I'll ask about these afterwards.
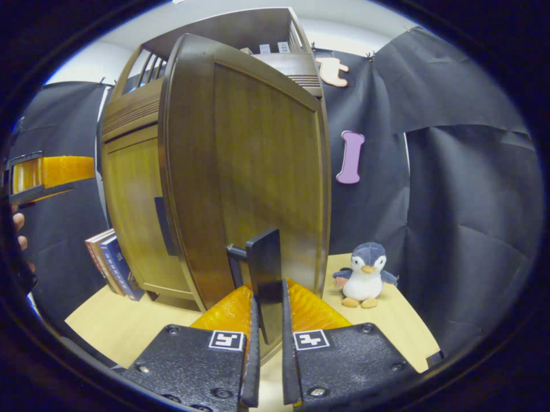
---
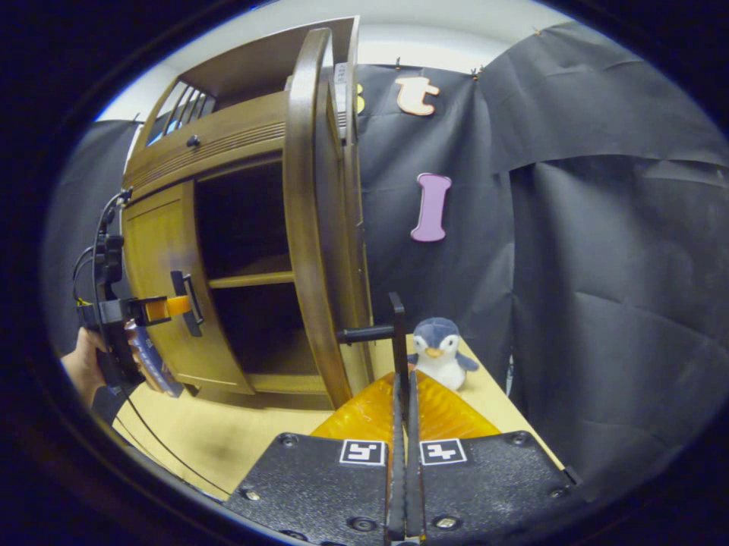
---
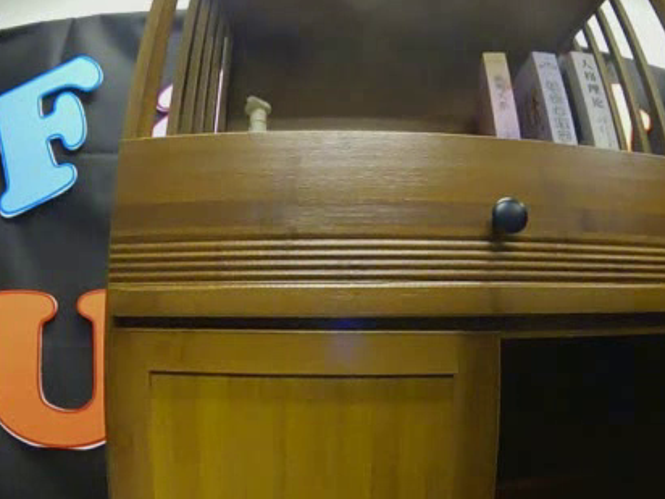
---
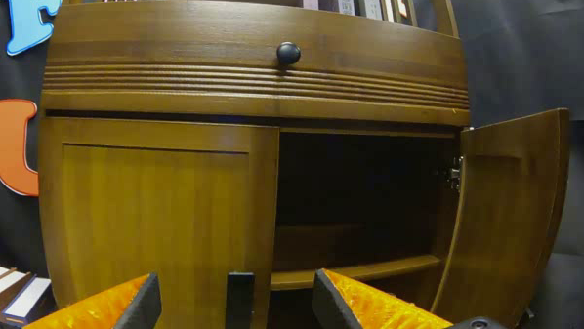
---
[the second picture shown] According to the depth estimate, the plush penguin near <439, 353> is 452 millimetres from the camera.
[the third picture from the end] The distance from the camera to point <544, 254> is 611 millimetres.
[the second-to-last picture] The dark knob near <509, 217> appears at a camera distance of 327 millimetres.
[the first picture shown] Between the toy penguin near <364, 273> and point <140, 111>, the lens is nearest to point <140, 111>.
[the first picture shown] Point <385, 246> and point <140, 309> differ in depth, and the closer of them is point <140, 309>.
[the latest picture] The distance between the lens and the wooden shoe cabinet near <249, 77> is 306 millimetres.
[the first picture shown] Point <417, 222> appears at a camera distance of 720 millimetres.
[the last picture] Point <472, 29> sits 982 millimetres from the camera.
